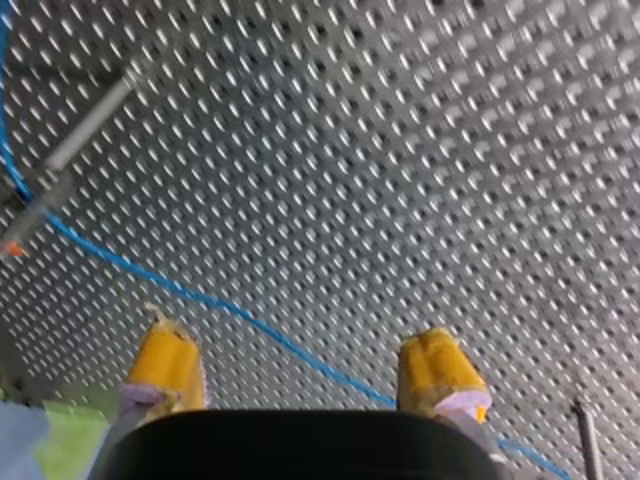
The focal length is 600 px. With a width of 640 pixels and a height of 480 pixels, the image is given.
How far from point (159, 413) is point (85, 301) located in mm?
446

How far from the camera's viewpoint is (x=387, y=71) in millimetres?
342

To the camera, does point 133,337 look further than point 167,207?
Yes

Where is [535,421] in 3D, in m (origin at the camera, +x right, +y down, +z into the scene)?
(0.178, 0.150, 0.506)

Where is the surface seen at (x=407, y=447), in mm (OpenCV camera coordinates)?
(11, 27, 78)

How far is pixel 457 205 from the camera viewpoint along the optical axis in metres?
0.387

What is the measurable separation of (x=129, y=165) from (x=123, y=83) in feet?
0.224

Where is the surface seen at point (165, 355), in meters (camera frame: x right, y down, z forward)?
(-0.031, 0.023, 0.119)

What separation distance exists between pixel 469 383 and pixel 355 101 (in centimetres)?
26.6

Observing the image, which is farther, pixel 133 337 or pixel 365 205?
pixel 133 337

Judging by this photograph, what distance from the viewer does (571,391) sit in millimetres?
475

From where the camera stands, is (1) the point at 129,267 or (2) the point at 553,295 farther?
(1) the point at 129,267

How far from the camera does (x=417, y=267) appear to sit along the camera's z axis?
42.5 centimetres

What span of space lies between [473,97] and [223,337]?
29.0 centimetres

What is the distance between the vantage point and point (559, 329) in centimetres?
43.7

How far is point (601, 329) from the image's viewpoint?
16.95 inches

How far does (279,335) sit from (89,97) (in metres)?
0.235

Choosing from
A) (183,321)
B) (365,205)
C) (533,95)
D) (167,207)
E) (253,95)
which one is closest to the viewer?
(533,95)

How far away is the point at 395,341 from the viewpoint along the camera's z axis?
18.77 inches

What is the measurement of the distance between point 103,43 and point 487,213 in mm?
257

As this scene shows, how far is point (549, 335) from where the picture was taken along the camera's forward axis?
443 mm

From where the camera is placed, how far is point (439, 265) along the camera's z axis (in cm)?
42.2

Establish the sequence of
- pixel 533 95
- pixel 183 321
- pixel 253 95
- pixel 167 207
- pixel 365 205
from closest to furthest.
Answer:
1. pixel 533 95
2. pixel 253 95
3. pixel 365 205
4. pixel 167 207
5. pixel 183 321
